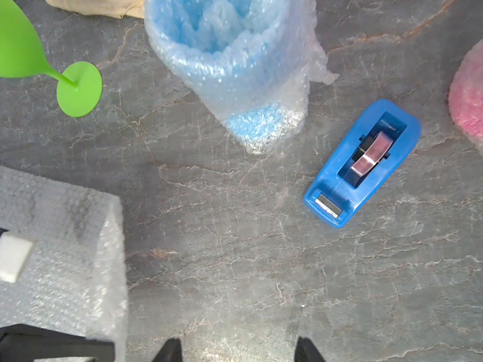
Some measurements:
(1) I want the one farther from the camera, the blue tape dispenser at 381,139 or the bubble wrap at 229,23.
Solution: The blue tape dispenser is farther.
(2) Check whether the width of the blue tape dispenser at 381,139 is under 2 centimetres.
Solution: no
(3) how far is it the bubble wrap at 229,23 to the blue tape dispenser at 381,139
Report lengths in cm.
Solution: Straight line: 15.7 centimetres.
